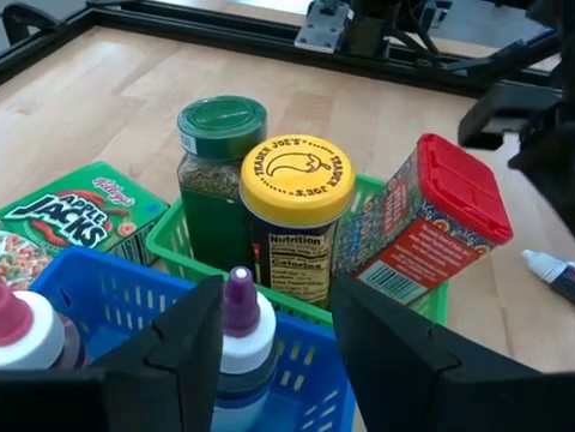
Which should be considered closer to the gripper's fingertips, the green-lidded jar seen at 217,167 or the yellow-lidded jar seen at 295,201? yellow-lidded jar
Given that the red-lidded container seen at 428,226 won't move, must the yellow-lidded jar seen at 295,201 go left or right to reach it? right
